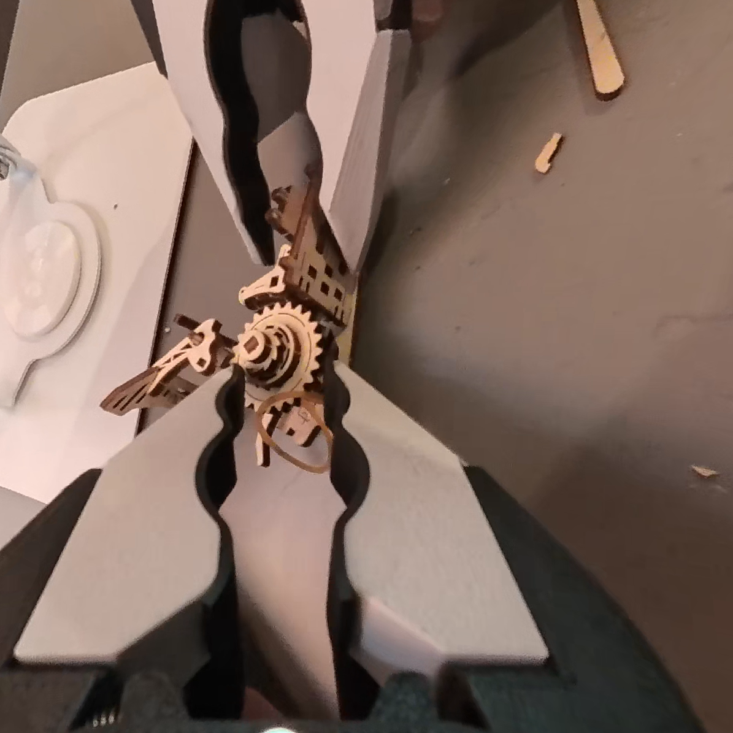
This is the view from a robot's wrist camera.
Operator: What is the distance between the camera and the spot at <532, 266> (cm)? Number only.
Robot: 16.8
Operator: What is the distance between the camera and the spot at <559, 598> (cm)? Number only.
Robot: 7.2
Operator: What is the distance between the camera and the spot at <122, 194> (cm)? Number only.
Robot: 24.0
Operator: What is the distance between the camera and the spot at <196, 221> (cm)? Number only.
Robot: 22.3
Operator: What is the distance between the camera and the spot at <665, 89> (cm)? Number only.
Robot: 16.7
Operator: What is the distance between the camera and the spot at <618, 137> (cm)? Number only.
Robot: 16.8
